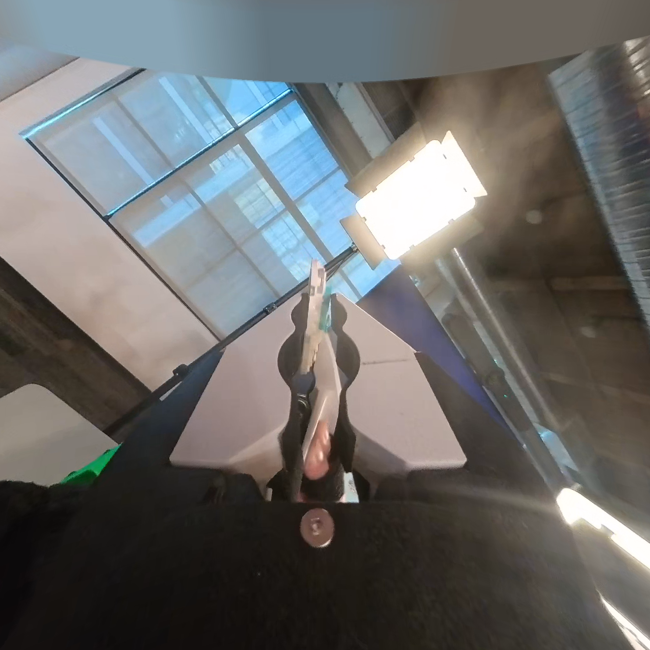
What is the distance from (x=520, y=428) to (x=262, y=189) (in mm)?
2746

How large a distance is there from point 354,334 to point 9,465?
46.4 centimetres

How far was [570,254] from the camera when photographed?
2.335 meters

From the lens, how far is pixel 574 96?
129.8 centimetres

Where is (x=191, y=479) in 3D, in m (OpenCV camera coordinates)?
(-0.028, 0.032, 0.061)

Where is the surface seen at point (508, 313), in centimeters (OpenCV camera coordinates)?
(193.2, -11.9, 314.8)

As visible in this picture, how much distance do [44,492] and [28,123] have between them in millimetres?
3084

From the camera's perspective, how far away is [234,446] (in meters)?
0.067

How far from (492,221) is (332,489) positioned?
9.943 ft

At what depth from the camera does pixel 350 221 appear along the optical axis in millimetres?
884

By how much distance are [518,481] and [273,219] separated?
9.723ft

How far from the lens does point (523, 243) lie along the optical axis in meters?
2.557

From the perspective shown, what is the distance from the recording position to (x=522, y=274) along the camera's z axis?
108.19 inches

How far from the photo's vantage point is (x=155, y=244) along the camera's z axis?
2.475 meters

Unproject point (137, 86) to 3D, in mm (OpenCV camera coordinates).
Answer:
(-1494, -1894, 2314)

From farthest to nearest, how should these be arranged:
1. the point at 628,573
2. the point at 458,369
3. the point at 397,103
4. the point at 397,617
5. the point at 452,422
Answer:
the point at 397,103, the point at 458,369, the point at 628,573, the point at 452,422, the point at 397,617

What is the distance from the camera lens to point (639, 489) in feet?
11.011

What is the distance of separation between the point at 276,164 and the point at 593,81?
2.233 meters

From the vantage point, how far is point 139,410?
2.624ft

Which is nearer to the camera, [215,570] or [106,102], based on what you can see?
[215,570]

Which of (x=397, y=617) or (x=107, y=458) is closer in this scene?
(x=397, y=617)

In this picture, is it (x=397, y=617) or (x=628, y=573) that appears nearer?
(x=397, y=617)

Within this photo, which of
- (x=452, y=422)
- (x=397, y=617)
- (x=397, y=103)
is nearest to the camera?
(x=397, y=617)
